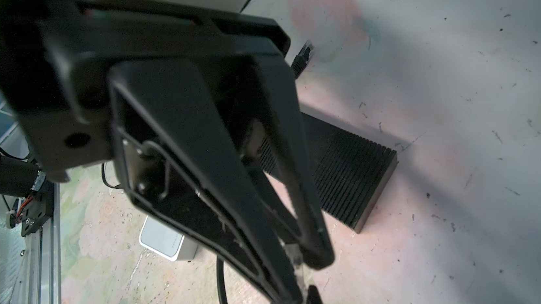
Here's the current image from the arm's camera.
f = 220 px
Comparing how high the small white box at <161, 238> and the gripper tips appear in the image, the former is higher.
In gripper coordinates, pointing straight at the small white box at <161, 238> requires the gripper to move down.
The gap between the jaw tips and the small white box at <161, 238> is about 20.8 cm.
